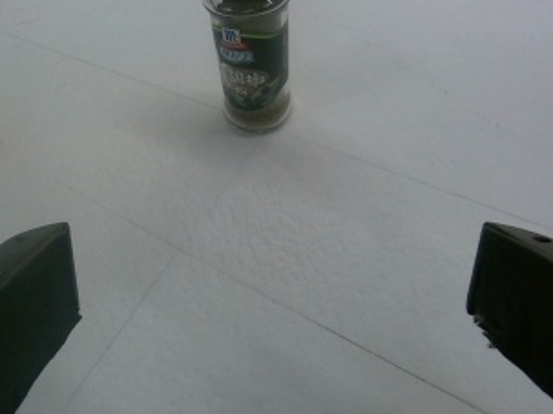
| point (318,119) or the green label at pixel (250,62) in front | green label at pixel (250,62) |
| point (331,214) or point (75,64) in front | point (331,214) |
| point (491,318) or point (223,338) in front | point (491,318) |
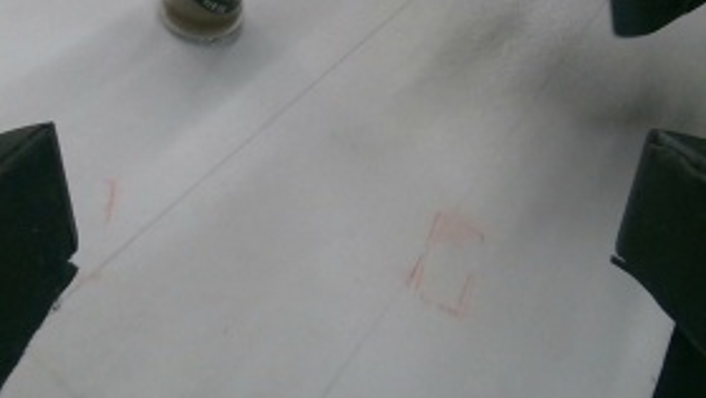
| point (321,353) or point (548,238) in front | point (321,353) |
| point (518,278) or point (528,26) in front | point (518,278) |
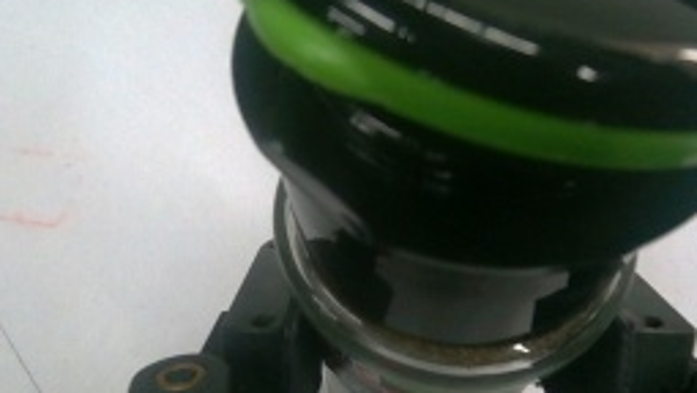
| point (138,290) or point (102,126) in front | point (138,290) |
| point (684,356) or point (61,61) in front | point (684,356) |
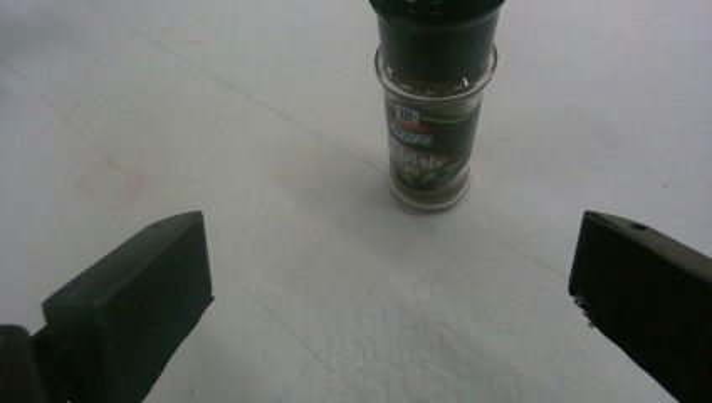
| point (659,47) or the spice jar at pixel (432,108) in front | spice jar at pixel (432,108) |
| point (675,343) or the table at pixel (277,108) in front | point (675,343) |
